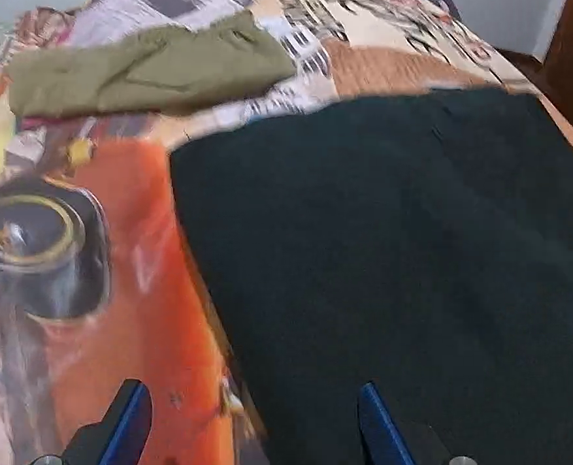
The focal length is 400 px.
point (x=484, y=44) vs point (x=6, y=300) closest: point (x=6, y=300)
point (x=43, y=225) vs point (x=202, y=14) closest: point (x=43, y=225)
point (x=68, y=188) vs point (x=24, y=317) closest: point (x=24, y=317)
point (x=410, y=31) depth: 486mm
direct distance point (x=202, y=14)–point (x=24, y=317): 556mm
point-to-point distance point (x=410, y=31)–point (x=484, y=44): 181mm
